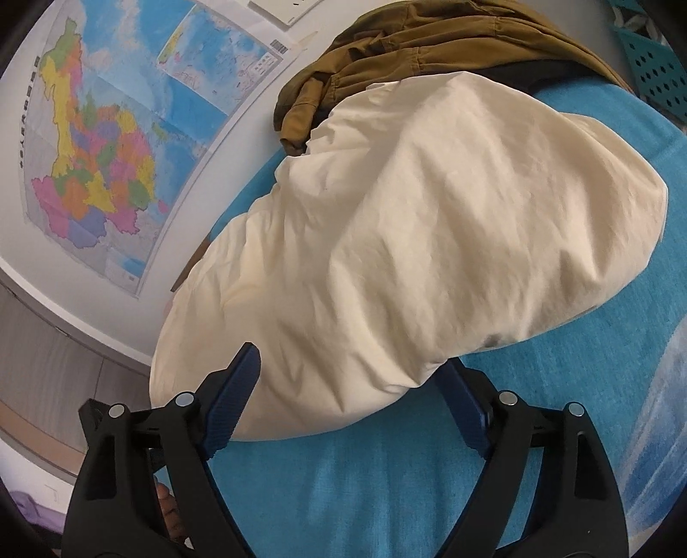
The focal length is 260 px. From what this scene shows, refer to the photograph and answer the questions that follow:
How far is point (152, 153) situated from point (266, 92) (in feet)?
0.84

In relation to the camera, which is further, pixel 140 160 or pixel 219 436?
pixel 140 160

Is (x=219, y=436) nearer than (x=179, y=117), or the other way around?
(x=219, y=436)

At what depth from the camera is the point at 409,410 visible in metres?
0.12

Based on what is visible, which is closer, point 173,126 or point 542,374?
point 542,374

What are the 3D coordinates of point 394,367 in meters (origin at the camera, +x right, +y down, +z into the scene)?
(0.020, 0.033, 0.097)

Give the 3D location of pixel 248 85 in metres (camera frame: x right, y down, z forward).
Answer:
(-0.143, -0.301, 0.296)

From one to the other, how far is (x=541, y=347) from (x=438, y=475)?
74 mm

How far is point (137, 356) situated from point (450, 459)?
1596mm

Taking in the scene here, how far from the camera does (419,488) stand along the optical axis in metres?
0.09

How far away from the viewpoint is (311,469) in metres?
0.14

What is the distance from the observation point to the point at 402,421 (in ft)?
0.39

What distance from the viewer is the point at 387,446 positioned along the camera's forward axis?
0.12m

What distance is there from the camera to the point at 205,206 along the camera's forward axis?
474 millimetres

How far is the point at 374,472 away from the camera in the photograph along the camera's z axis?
4.52 inches

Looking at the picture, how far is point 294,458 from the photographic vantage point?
15.4 centimetres

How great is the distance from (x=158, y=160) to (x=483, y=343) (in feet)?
1.83

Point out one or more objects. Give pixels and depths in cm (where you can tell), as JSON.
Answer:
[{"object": "cream garment", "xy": [421, 241]}, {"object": "turquoise bed sheet", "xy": [387, 485], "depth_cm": 10.6}, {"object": "crumpled olive-brown garment", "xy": [412, 43]}]
